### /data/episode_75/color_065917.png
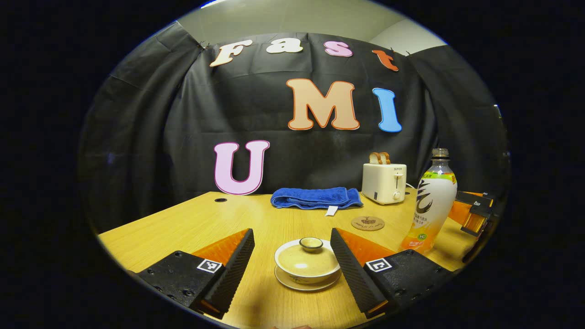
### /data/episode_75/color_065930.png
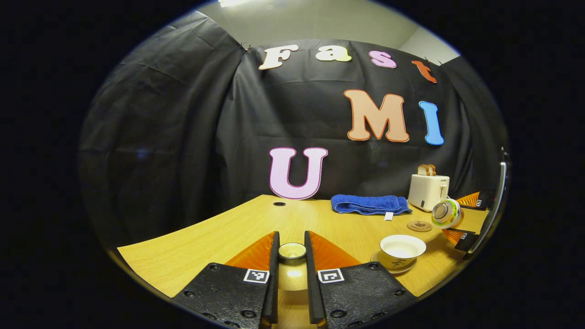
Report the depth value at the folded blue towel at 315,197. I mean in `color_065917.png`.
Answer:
~50.8 centimetres
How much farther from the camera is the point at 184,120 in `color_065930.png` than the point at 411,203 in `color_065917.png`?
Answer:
9.2 centimetres
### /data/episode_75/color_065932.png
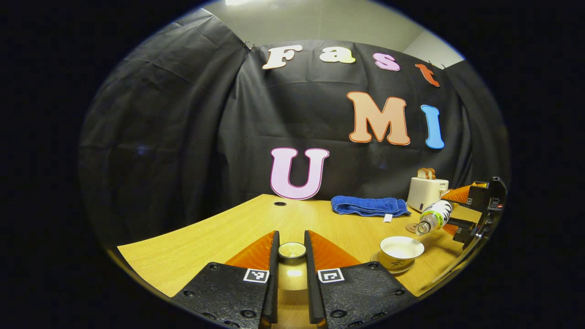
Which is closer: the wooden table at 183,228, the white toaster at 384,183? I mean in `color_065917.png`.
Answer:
The wooden table
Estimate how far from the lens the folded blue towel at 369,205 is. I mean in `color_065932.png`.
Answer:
~49.5 centimetres
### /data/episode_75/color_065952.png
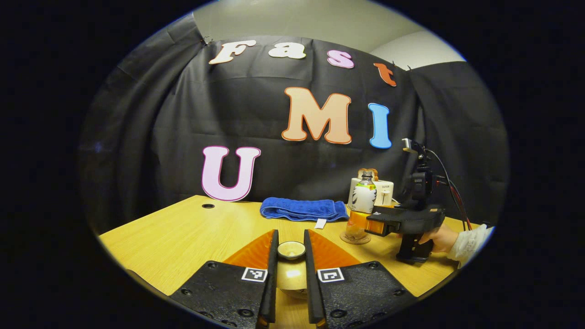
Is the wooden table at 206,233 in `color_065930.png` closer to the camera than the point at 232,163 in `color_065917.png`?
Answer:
Yes
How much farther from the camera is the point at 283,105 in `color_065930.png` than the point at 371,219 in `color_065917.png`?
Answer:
44.4 centimetres
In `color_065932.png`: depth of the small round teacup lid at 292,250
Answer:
~11.0 centimetres
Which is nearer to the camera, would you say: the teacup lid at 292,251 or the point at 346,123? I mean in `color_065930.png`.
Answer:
The teacup lid at 292,251
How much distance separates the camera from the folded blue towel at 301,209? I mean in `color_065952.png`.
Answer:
~50.9 centimetres
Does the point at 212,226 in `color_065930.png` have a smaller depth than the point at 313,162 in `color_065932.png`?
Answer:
Yes
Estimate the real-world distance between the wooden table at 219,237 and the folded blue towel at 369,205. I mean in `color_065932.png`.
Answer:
~51.8 centimetres
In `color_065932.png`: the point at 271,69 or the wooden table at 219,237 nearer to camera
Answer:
The wooden table at 219,237
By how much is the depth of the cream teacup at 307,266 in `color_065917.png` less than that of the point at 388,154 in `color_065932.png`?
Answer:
48.6 centimetres
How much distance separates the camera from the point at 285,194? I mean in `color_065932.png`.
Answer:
~71.0 centimetres
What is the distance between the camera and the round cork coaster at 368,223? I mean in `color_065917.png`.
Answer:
~30.1 centimetres
